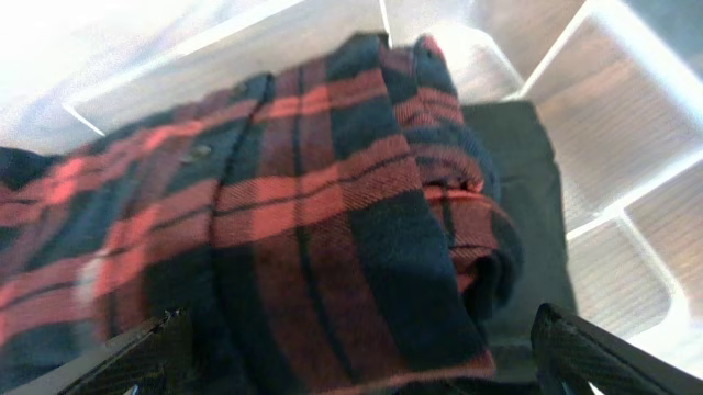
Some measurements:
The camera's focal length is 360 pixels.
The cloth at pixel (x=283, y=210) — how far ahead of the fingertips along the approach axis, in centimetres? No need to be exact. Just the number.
3
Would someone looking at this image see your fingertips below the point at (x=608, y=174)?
yes
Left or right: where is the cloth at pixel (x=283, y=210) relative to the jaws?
left
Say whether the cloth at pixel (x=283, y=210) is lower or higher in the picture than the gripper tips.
higher
